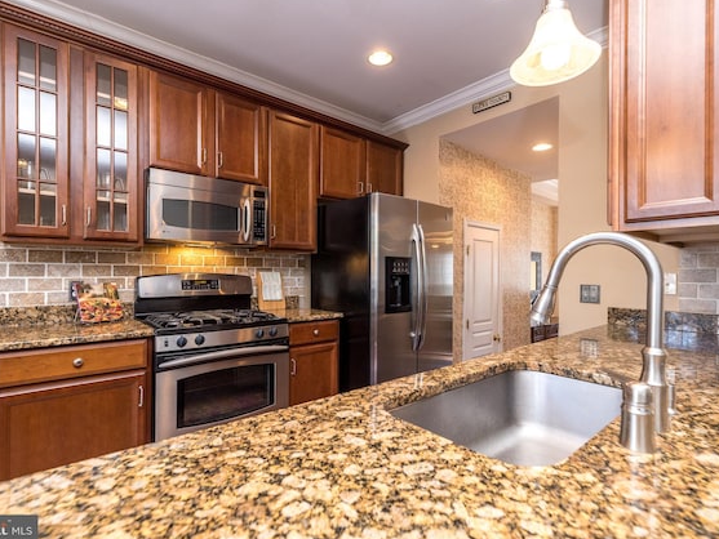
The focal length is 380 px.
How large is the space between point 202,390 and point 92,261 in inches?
42.6

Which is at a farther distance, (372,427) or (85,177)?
(85,177)

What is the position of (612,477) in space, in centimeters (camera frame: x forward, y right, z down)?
(58, 39, 32)

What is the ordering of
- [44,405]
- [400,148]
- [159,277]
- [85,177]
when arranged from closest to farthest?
1. [44,405]
2. [85,177]
3. [159,277]
4. [400,148]

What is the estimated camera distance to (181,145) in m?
2.40

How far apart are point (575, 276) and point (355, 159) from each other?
1927 millimetres

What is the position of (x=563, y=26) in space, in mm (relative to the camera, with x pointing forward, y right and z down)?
(1115, 596, -711)

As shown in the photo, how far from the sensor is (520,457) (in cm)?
120

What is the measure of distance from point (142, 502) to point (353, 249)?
2.36m

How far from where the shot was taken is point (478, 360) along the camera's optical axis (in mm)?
1378

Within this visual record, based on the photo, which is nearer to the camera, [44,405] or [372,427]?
[372,427]

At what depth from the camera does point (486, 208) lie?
4054 millimetres

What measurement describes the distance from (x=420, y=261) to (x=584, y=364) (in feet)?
5.44

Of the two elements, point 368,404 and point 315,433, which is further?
point 368,404

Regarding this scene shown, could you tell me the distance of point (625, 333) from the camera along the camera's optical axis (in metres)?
2.00

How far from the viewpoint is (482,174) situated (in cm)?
401

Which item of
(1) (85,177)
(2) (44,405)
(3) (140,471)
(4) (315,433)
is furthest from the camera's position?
(1) (85,177)

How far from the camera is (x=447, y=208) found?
3.18 m

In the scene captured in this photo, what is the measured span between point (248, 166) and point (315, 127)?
686 millimetres

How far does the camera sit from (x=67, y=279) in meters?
2.29

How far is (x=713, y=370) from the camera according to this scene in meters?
1.24

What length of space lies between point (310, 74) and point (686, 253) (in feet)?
8.62

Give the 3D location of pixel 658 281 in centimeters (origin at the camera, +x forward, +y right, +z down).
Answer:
(68, 54, 2)
